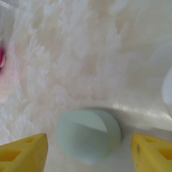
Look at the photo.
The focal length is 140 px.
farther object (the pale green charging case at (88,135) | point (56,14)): point (56,14)
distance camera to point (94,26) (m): 0.146
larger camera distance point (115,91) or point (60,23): point (60,23)
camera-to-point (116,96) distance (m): 0.121
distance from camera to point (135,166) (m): 0.087
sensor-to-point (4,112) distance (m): 0.290
